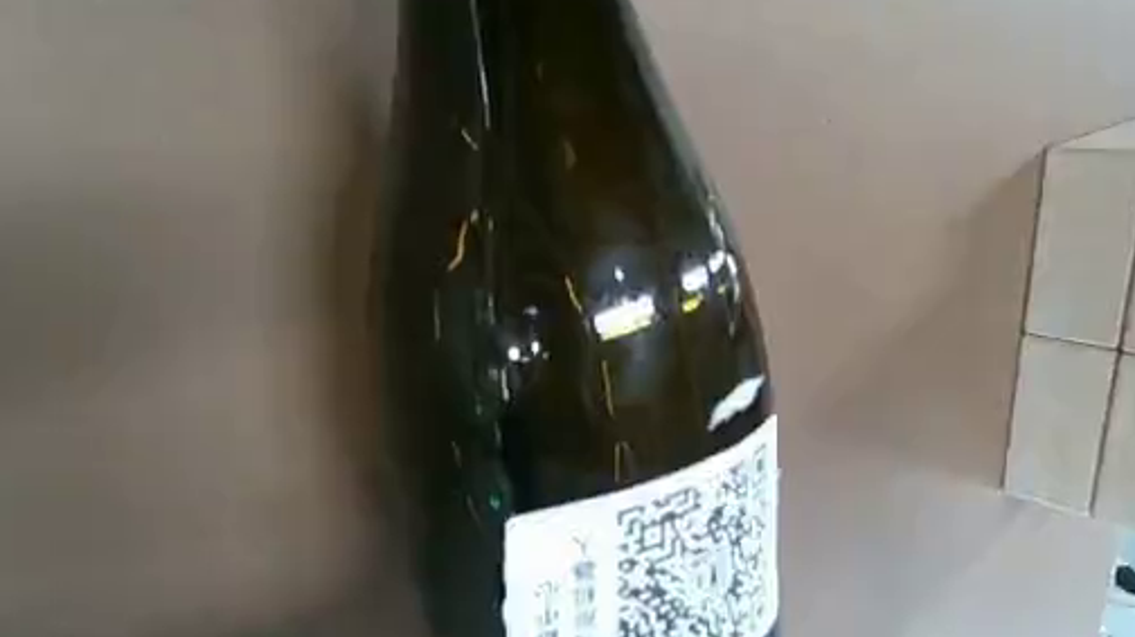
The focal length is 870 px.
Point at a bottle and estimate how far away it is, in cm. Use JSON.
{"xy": [579, 397], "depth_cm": 15.2}
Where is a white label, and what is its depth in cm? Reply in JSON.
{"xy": [654, 572], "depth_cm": 16.5}
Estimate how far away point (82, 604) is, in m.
0.172
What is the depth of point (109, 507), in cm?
17.1
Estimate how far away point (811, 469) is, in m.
0.358
